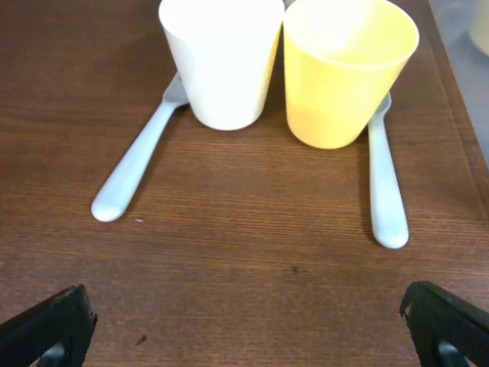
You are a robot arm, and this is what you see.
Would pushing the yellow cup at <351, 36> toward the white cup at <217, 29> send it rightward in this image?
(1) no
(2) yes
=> (1)
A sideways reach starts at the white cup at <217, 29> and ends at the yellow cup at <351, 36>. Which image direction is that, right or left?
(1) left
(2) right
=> (2)
